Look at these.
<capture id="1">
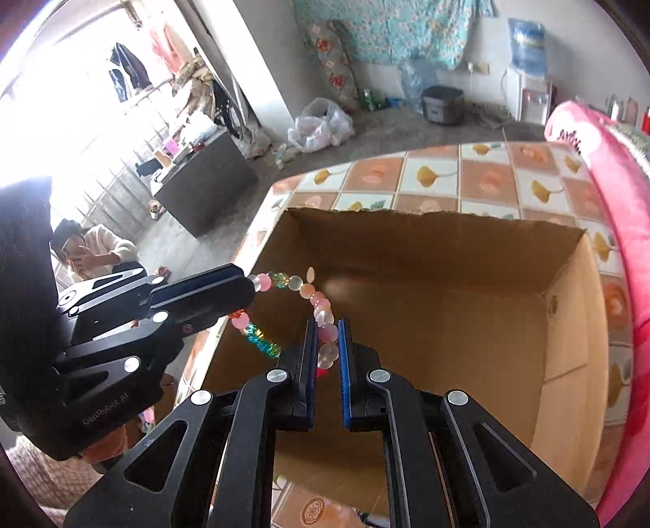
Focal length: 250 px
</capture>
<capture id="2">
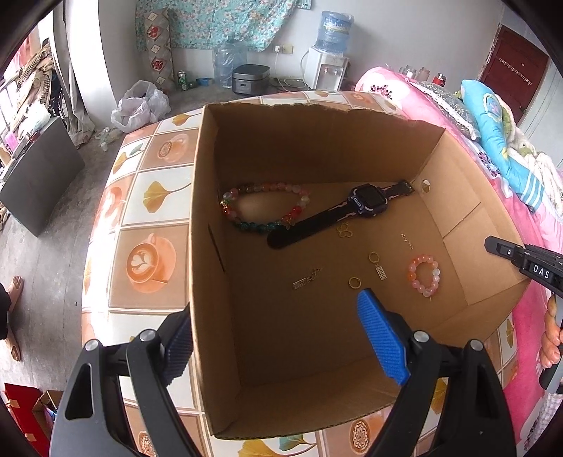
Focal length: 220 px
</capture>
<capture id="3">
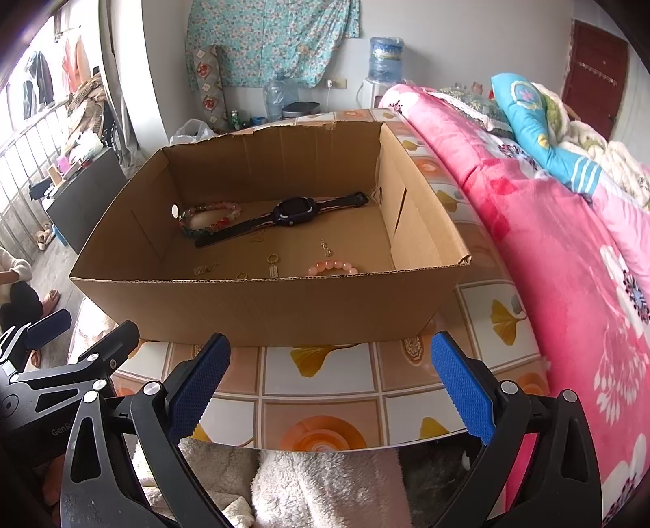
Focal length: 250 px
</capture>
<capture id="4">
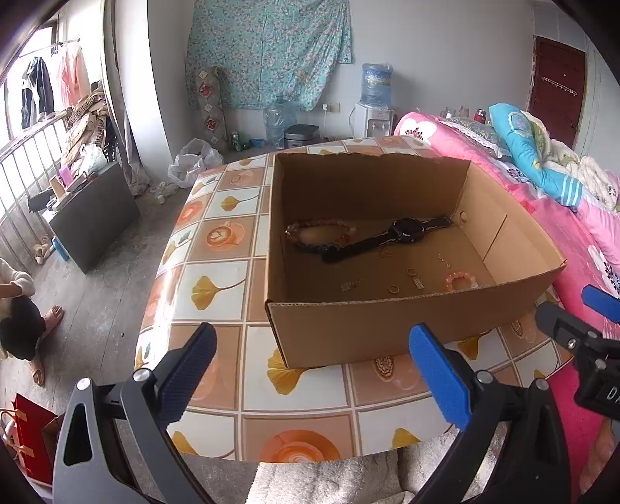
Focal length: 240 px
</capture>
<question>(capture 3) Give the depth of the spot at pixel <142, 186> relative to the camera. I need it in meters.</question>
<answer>Approximately 0.22 m</answer>
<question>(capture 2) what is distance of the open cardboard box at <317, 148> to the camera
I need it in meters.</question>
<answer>Approximately 0.22 m</answer>
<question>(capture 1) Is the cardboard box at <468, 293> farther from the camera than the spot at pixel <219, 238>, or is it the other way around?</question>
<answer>The spot at pixel <219, 238></answer>
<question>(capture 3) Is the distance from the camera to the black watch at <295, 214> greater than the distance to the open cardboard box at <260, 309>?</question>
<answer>Yes</answer>
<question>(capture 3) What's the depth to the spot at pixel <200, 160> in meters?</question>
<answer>Approximately 0.27 m</answer>
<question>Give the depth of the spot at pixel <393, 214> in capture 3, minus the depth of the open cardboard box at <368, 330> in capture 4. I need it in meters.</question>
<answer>0.11 m</answer>
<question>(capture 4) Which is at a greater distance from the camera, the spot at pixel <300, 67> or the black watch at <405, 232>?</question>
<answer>The spot at pixel <300, 67></answer>
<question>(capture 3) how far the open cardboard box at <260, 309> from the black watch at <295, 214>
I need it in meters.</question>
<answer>Approximately 0.17 m</answer>
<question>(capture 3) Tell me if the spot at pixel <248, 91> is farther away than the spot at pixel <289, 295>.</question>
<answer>Yes</answer>
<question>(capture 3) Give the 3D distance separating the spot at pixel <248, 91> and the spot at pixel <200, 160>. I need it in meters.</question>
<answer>Approximately 1.87 m</answer>
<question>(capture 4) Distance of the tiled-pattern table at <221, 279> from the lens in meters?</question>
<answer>Approximately 0.28 m</answer>
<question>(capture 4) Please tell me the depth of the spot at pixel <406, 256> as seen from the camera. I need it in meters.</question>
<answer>Approximately 0.30 m</answer>
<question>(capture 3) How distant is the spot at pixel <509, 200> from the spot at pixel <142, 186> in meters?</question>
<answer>Approximately 0.51 m</answer>
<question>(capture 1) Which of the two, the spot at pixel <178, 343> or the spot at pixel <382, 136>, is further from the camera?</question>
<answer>The spot at pixel <382, 136></answer>
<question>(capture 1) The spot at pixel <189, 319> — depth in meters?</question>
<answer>Approximately 0.09 m</answer>
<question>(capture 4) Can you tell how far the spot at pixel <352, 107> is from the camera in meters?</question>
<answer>Approximately 1.73 m</answer>
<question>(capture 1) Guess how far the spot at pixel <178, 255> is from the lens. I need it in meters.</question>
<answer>Approximately 1.32 m</answer>
